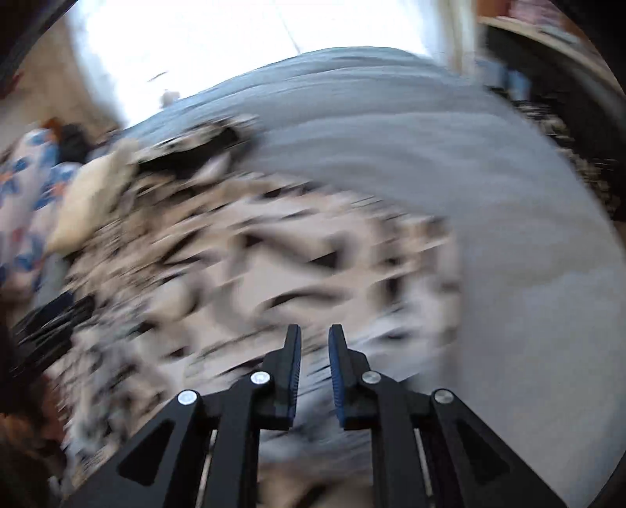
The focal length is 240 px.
Looking at the surface at column 448, row 337 and the grey bed at column 470, row 187, the camera sits closer to the surface at column 448, row 337.
Looking at the surface at column 304, row 288 and the surface at column 247, row 410, the camera sits closer to the surface at column 247, row 410.
Looking at the surface at column 249, row 311 and the surface at column 131, row 196, the camera sits closer to the surface at column 249, row 311.
Looking at the surface at column 417, row 385 and the surface at column 447, row 230, the camera sits closer to the surface at column 417, row 385.
The distance from the surface at column 131, row 196 to the grey bed at column 470, row 187 is 0.53 meters.
